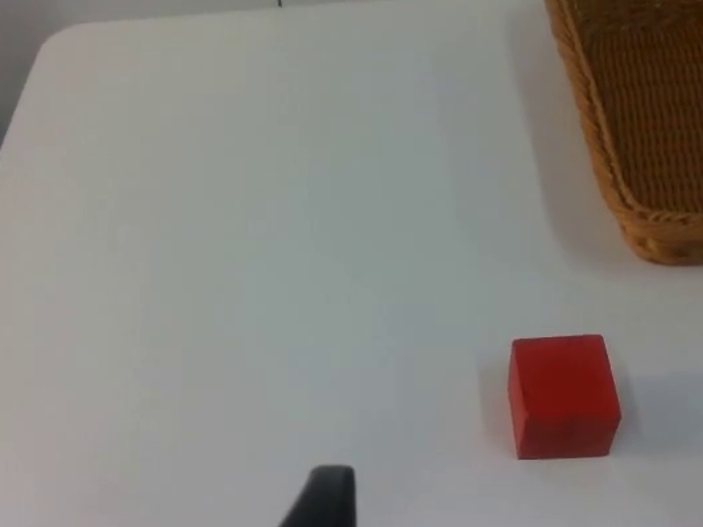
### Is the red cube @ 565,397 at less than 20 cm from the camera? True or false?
false

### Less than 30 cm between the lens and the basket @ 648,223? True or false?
false

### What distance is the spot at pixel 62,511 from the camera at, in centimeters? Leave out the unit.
44.7

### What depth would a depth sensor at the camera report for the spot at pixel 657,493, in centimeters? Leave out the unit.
41.8

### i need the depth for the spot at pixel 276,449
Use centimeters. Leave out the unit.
45.8

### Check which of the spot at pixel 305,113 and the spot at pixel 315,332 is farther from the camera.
spot at pixel 305,113

